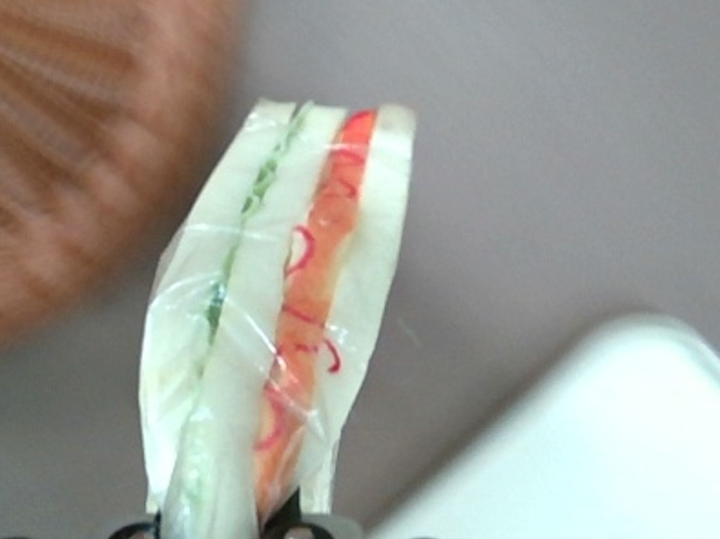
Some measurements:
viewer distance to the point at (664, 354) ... 319 millimetres
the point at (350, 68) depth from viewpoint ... 289 millimetres
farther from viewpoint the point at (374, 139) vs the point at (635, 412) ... the point at (635, 412)
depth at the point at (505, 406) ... 326 millimetres
